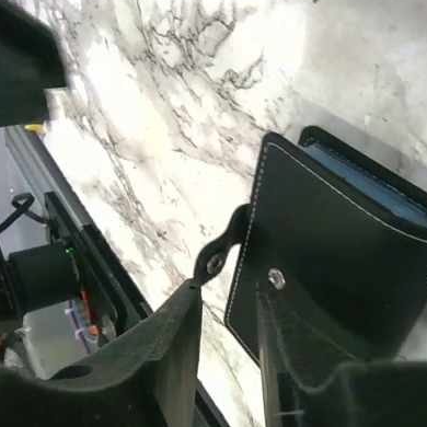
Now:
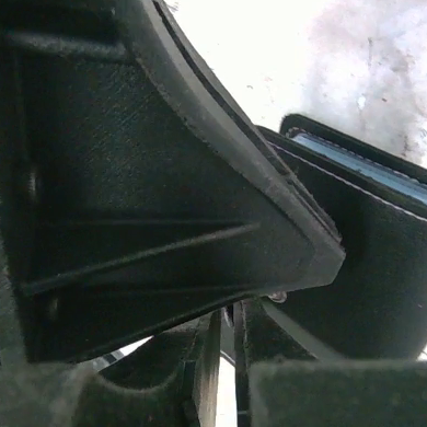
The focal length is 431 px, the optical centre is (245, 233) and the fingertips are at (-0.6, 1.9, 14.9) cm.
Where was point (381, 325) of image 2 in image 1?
[353, 318]
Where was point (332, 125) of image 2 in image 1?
[342, 138]
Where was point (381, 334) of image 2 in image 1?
[353, 326]
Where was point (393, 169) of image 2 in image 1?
[386, 182]
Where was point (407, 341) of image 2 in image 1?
[375, 335]
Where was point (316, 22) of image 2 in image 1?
[335, 47]
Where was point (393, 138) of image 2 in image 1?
[390, 155]
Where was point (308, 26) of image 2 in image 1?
[328, 50]
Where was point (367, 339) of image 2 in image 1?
[341, 335]
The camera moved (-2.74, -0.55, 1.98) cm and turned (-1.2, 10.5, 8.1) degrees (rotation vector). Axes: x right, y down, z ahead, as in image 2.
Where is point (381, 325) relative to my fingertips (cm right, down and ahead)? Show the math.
Match in image 1: (353, 318)
Lens distortion: small
With the camera's turn undone = (353, 318) rotated by (1.2, -10.5, -8.1) degrees = (282, 296)
Disparity in x = 282 - 381 = -99 px
Pixels from centre = 282 - 245 = 37 px
Depth = (focal length × move right - pixels from centre × move ahead) / disparity = (431 × (-2.74) - 37 × 1.98) / (-99) = (-1180.94 - 73.26) / (-99) = -1254.2 / (-99) = 12.7 cm
Right of the camera = (x - centre x) × depth / focal length = (381 - 245) × 12.7 / 431 = 4.0 cm
Down from the camera = (y - centre y) × depth / focal length = (325 - 233) × 12.7 / 431 = 2.7 cm
Offset = (right, down, depth) - fingertips = (4.0, 2.7, 12.7) - (-0.6, 1.9, 14.9) = (4.6, 0.8, -2.2) cm
Would the fingertips close on that exact spot? maybe
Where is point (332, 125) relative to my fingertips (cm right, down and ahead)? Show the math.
Match in image 1: (342, 138)
Lens distortion: small
With the camera's turn undone = (342, 138) rotated by (1.2, -10.5, -8.1) degrees = (247, 124)
Disparity in x = 247 - 332 = -85 px
Pixels from centre = 247 - 245 = 2 px
Depth = (focal length × move right - pixels from centre × move ahead) / disparity = (431 × (-2.74) - 2 × 1.98) / (-85) = (-1180.94 - 3.96) / (-85) = -1184.9 / (-85) = 13.9 cm
Right of the camera = (x - centre x) × depth / focal length = (332 - 245) × 13.9 / 431 = 2.8 cm
Down from the camera = (y - centre y) × depth / focal length = (125 - 233) × 13.9 / 431 = -3.5 cm
Offset = (right, down, depth) - fingertips = (2.8, -3.5, 13.9) - (-0.6, 1.9, 14.9) = (3.4, -5.4, -1.0) cm
Would the fingertips close on that exact spot? no
